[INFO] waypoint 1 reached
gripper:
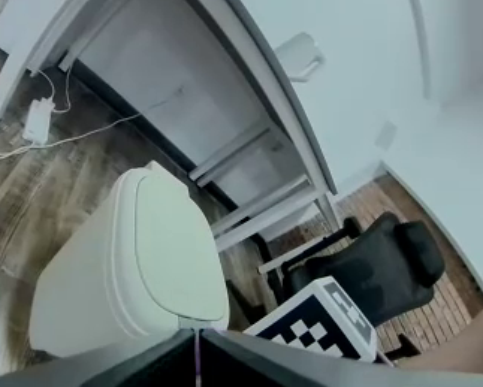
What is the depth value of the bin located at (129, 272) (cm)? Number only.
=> 20.7
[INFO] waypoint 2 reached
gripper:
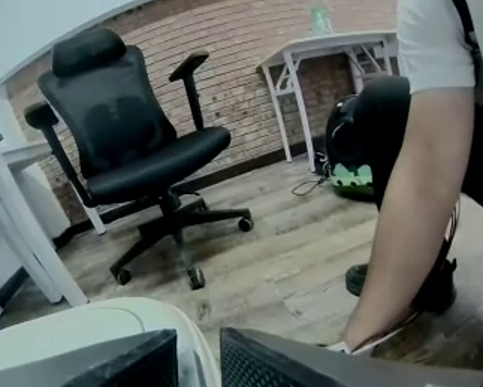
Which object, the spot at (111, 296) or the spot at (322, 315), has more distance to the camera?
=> spot at (111, 296)
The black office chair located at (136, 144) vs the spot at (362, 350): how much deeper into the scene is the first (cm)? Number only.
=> 74.0
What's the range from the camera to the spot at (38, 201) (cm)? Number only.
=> 131.0
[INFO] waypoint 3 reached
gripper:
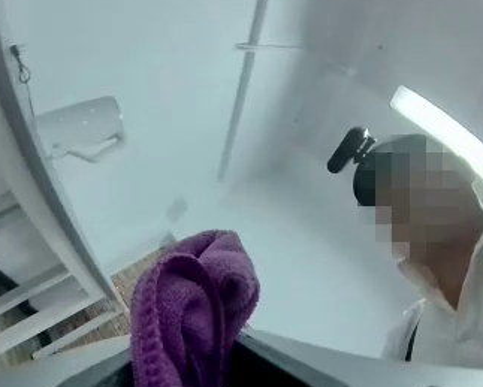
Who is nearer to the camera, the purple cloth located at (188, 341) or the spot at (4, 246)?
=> purple cloth located at (188, 341)
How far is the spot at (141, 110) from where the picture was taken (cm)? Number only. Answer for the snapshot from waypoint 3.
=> 116.9
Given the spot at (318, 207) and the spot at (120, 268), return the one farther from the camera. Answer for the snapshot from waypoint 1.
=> spot at (318, 207)
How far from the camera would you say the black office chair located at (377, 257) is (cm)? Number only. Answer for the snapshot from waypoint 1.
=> 109.1
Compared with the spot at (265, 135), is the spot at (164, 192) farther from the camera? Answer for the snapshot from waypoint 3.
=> no
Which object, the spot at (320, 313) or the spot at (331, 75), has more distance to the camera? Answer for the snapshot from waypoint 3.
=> spot at (331, 75)
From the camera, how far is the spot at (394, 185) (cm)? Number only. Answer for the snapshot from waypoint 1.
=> 193.7
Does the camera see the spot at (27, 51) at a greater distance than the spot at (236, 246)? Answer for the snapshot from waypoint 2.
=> yes
